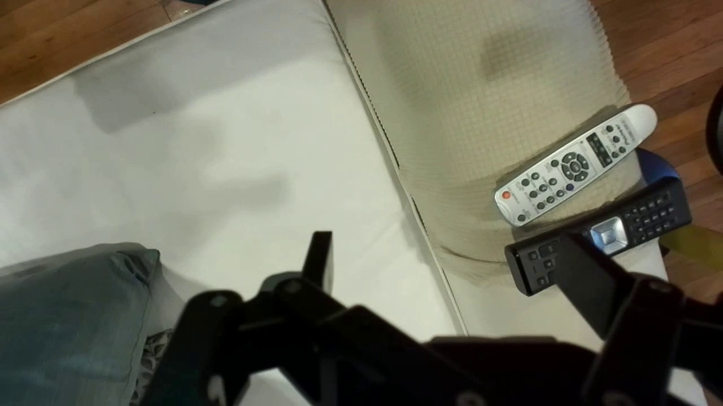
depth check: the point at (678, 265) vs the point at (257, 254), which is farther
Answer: The more distant is the point at (678, 265).
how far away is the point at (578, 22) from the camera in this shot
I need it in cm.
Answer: Its depth is about 40.1 centimetres.
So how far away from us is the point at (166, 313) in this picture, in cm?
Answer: Approximately 64.8 centimetres.
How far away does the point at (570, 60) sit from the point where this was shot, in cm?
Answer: It's about 39.6 centimetres away.
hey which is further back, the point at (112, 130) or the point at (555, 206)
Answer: Probably the point at (112, 130).
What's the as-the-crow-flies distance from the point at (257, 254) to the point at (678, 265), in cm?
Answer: About 109.2 centimetres, straight-line.
